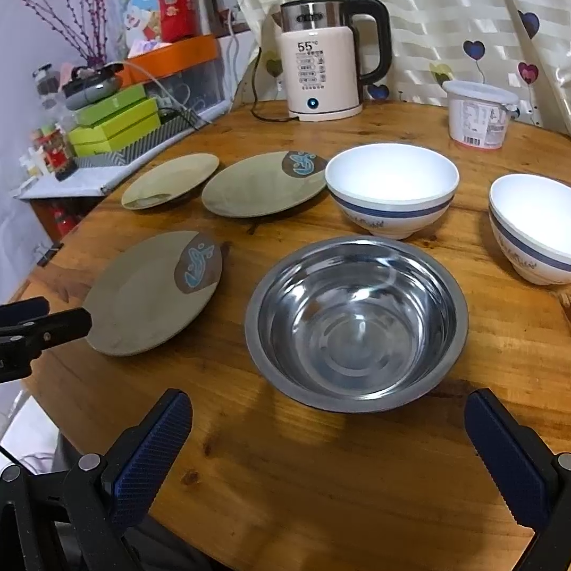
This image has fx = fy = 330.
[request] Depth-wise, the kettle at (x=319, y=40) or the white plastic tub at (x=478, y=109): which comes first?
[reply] The nearer one is the white plastic tub.
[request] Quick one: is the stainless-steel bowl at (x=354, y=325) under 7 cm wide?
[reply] No.
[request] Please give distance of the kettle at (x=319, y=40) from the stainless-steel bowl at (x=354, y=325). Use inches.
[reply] Close to 19.3 in.
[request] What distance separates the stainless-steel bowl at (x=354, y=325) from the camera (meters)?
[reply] Roughly 0.218 m from the viewpoint.
